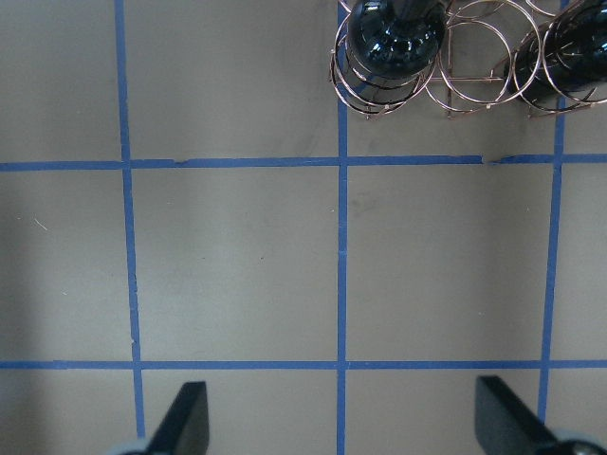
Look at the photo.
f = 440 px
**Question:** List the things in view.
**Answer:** A copper-coloured wire rack, dark glossy bottles and two dark gripper fingers.

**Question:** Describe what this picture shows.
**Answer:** A copper-coloured wire rack holding dark, glossy bottles stands on a pale tiled surface with blue lines, with dark gripper fingers at the bottom edge.

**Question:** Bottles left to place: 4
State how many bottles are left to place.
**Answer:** There are 4 bottles left to place.

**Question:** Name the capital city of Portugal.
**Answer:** Lisbon

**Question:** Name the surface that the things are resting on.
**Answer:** Grey tiles with blue lines

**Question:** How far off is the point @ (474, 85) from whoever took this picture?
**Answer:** 18.7 inches

